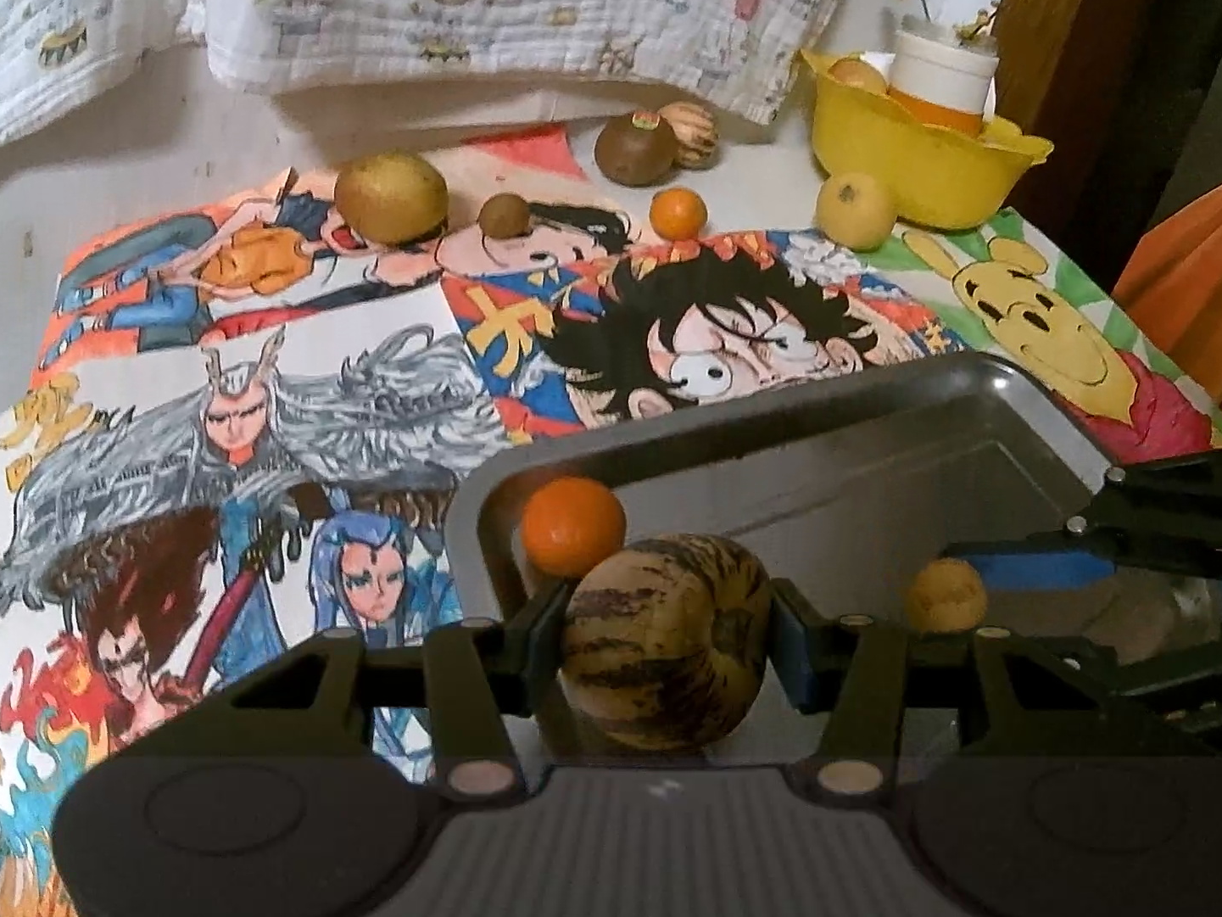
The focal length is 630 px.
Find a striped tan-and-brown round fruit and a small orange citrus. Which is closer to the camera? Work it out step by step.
Striped tan-and-brown round fruit: at (666, 652), depth ≈ 12.0 cm
Small orange citrus: at (574, 524), depth ≈ 19.2 cm
Depths: 12.0 < 19.2
Closer: striped tan-and-brown round fruit
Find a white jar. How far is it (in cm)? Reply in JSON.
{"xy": [945, 65], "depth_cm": 36.9}
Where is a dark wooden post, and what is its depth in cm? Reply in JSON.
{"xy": [1083, 22], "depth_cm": 38.5}
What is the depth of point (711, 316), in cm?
31.4
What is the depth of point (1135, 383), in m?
0.376
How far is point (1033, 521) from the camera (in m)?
0.253
